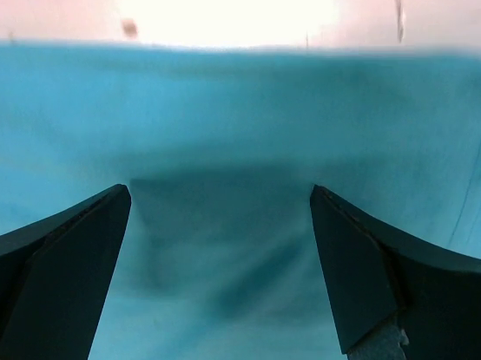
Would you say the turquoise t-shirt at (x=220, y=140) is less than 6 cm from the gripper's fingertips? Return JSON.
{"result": true}

